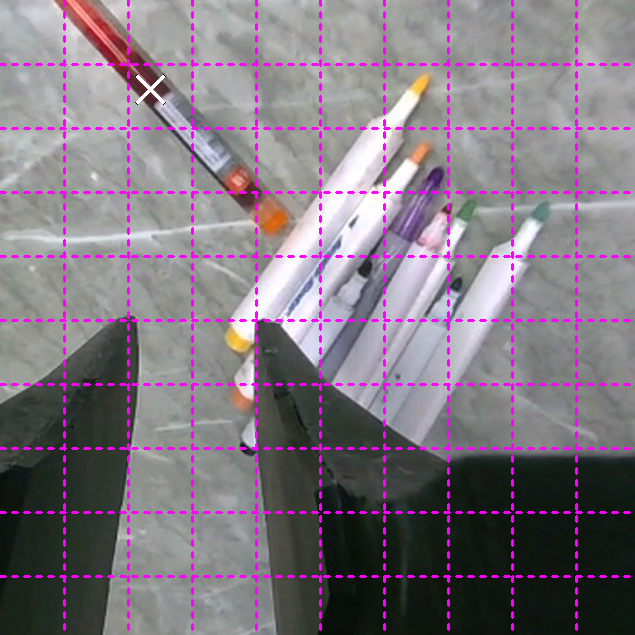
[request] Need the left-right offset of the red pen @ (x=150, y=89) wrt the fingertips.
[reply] Roughly 1.8cm left.
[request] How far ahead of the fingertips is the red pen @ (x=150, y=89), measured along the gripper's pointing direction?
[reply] Roughly 11.3cm.
